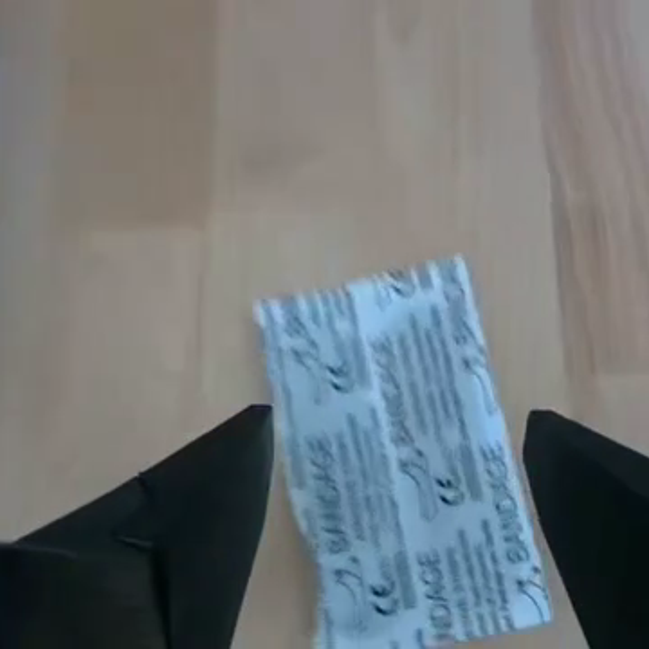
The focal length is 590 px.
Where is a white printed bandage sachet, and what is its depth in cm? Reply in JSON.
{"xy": [408, 503], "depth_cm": 14.4}
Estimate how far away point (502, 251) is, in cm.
15.7
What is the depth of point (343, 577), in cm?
14.1
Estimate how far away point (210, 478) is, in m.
0.074
